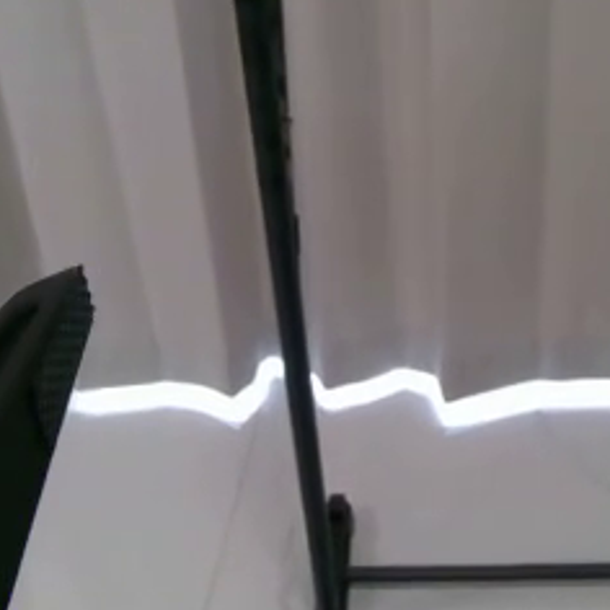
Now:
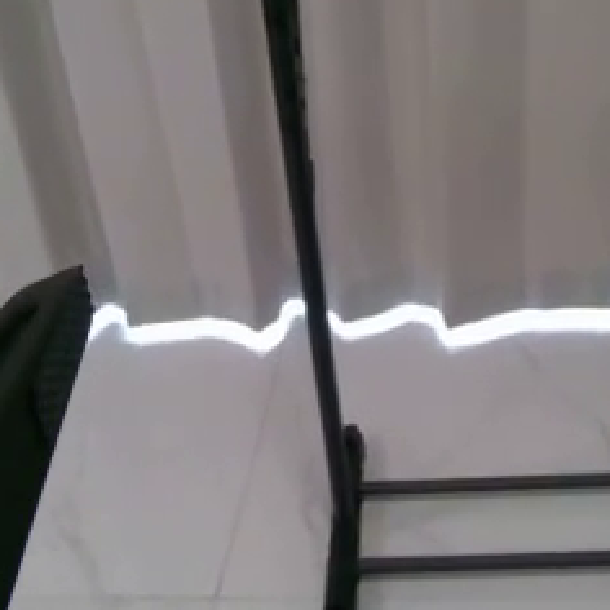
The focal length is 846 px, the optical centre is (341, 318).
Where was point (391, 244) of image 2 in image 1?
[384, 283]
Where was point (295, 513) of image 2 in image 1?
[271, 604]
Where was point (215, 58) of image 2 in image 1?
[189, 76]
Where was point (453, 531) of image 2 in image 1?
out of view
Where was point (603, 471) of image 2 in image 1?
out of view
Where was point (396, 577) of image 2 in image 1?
out of view
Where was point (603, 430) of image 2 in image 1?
out of view
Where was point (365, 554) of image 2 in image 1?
out of view
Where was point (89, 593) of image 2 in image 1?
out of view
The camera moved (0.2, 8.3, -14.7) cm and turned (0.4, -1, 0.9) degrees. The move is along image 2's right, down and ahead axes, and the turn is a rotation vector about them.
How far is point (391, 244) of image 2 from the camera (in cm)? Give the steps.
Same point in image 1: (384, 283)
Lens distortion: small
Corrected for the turn = (384, 283) rotated by (-0.4, 1, -0.9) degrees = (398, 288)
Disparity in y = 288 - 244 = 44 px
Pixels from centre = 288 - 318 = -30 px
Depth = (focal length * move down - pixels from centre * move ahead) / disparity = (846 * 8.3 - (-30) * (-14.7)) / 44 = (7021.8 - 441) / 44 = 6580.8 / 44 = 149.6 cm
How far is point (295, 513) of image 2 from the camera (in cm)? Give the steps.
Same point in image 1: (271, 604)
Lens distortion: small
Corrected for the turn = (271, 604) rotated by (-0.4, 1, -0.9) degrees = (290, 611)
Disparity in y = 611 - 513 = 98 px
Pixels from centre = 611 - 318 = 293 px
Depth = (focal length * move down - pixels from centre * move ahead) / disparity = (846 * 8.3 - 293 * (-14.7)) / 98 = (7021.8 - (-4307.1)) / 98 = 11328.9 / 98 = 115.6 cm
